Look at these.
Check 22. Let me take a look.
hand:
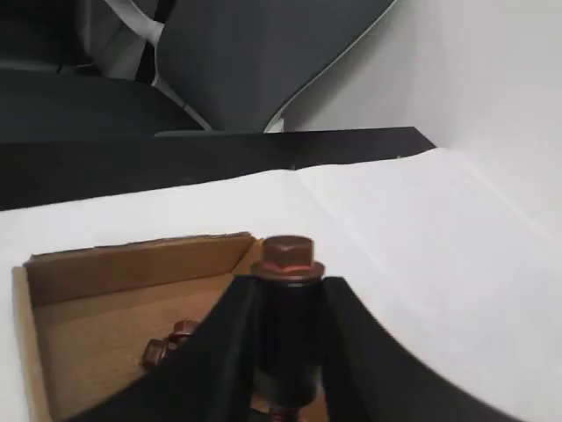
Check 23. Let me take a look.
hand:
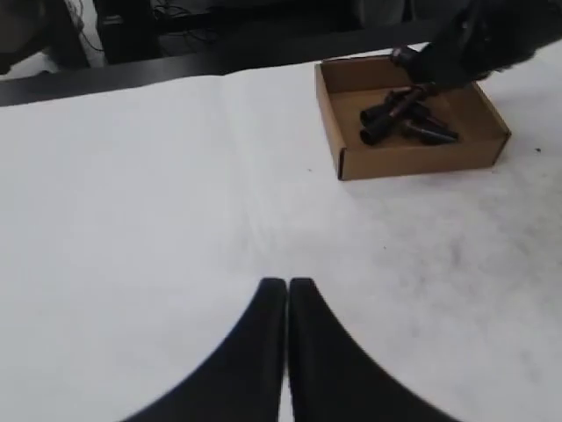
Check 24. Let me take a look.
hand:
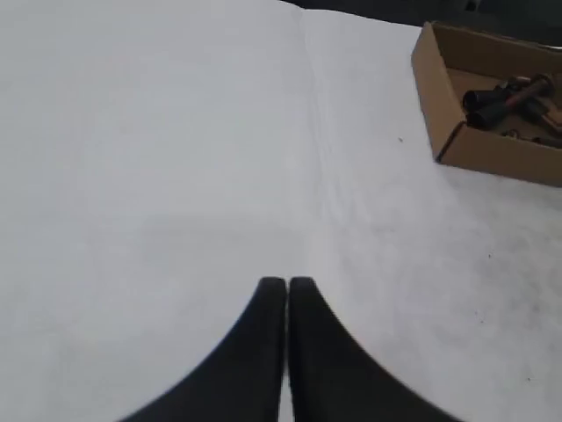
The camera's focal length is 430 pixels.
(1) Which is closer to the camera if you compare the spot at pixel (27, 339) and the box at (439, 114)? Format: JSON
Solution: {"estimate": "spot at pixel (27, 339)"}
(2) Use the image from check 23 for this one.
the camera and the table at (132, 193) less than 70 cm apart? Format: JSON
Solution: {"estimate": true}
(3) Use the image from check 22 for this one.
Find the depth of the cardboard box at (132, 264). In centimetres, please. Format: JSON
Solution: {"estimate_cm": 31}
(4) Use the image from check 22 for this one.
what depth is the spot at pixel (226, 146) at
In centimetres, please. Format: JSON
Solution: {"estimate_cm": 54}
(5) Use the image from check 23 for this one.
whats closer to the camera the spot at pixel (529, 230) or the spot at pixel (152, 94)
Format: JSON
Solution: {"estimate": "spot at pixel (529, 230)"}
